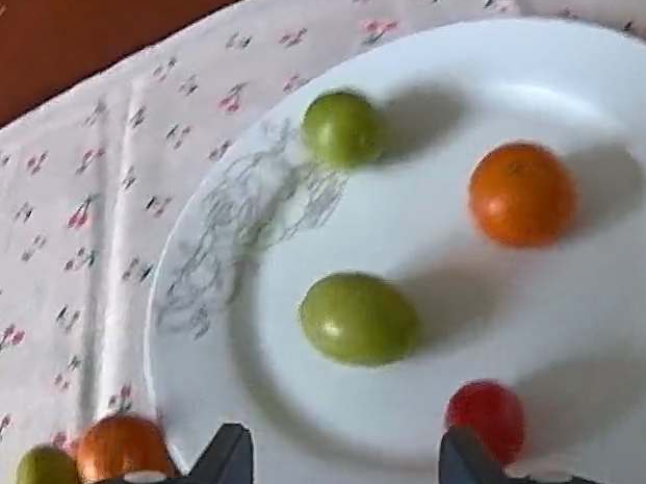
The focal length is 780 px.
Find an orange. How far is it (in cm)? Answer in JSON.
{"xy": [519, 184], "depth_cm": 21.9}
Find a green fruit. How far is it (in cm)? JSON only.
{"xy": [358, 320], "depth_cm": 22.0}
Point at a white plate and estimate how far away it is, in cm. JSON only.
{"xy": [623, 334], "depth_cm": 20.5}
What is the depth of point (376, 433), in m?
0.22
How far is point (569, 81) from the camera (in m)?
0.26
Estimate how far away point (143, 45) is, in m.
0.40
